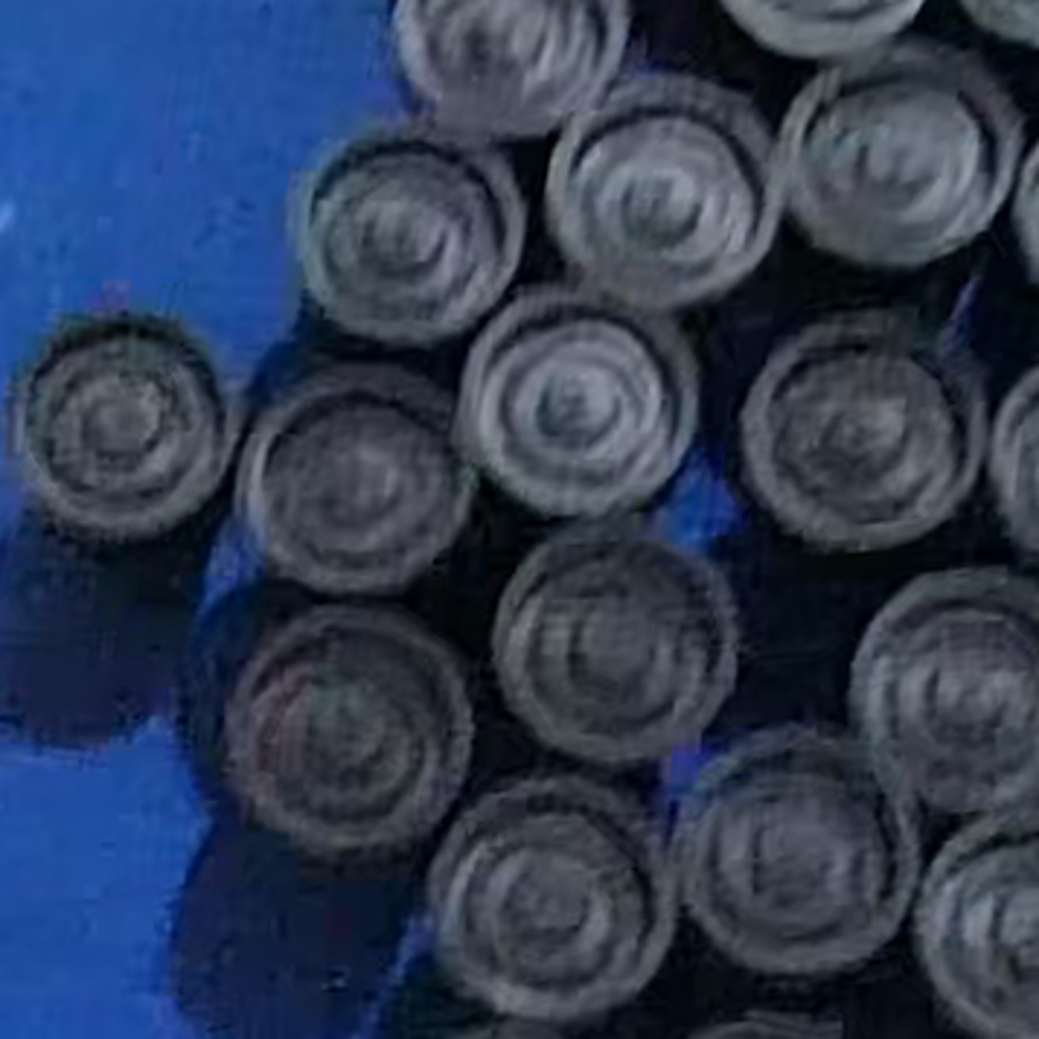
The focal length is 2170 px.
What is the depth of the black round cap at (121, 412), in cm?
33.8
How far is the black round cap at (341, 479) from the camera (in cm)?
32.3
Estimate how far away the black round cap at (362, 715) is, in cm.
32.8
